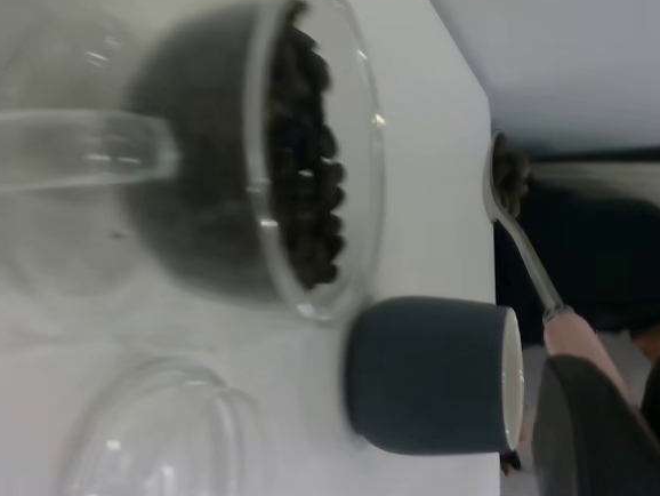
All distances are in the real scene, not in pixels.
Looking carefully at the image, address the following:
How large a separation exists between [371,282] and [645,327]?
0.965 meters

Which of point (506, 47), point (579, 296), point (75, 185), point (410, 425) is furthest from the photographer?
point (579, 296)

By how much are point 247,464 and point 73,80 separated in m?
0.168

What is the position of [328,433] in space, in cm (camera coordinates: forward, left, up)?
(37.2, 0.1, -9.9)

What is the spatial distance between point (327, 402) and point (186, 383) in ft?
0.440

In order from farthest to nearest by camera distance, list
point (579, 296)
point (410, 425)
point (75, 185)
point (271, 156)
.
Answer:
point (579, 296) → point (410, 425) → point (75, 185) → point (271, 156)

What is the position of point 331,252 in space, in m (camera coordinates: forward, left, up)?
(0.195, 0.000, -0.001)

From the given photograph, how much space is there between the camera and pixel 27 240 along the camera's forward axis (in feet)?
0.618

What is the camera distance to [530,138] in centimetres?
110.8

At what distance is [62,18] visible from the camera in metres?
0.203

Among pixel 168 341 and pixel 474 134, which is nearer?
pixel 168 341

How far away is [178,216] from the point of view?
0.158 metres

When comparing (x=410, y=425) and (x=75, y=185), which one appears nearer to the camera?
(x=75, y=185)

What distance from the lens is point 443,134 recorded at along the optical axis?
0.665 m

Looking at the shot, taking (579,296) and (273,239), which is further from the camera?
(579,296)

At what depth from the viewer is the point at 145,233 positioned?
0.554 ft

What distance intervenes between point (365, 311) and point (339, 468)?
9.4 centimetres

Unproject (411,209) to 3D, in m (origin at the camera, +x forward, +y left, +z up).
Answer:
(0.544, -0.064, 0.030)

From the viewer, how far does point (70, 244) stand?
0.662ft

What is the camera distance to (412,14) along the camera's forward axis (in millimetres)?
575

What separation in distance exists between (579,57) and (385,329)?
21.71 inches

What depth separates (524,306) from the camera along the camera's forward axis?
1150 millimetres

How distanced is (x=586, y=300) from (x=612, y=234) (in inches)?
4.57
